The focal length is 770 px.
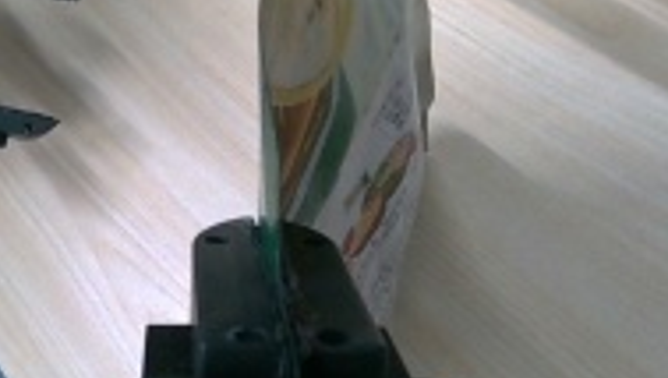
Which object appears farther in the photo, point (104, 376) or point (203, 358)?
point (104, 376)

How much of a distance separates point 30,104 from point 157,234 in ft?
0.318

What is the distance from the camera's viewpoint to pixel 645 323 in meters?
0.218

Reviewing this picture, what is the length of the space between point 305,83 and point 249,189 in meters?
0.158

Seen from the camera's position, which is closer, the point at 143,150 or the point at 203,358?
the point at 203,358

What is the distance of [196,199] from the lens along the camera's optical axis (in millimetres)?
280

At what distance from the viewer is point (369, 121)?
16.2 cm

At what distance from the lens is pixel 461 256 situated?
23.9 cm

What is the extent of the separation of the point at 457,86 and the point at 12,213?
0.630 feet

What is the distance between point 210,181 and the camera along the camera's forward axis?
0.279 metres

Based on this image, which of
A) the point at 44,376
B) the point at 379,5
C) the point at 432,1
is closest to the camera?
the point at 379,5

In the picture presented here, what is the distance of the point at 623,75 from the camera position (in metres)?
0.233

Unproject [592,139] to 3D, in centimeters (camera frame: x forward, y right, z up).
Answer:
(23.3, 7.0, 1.3)

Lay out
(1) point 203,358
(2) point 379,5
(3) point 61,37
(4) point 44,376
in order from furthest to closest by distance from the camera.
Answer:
(3) point 61,37 → (4) point 44,376 → (2) point 379,5 → (1) point 203,358

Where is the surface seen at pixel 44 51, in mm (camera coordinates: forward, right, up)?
(329, -129, 62)

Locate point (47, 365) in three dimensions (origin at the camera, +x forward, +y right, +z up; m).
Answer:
(0.291, -0.114, -0.071)

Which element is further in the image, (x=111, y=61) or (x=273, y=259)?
(x=111, y=61)

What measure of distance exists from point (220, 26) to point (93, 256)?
10.2 cm

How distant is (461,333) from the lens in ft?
0.768

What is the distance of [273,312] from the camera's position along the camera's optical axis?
0.084 m

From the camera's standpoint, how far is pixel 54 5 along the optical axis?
1.089ft
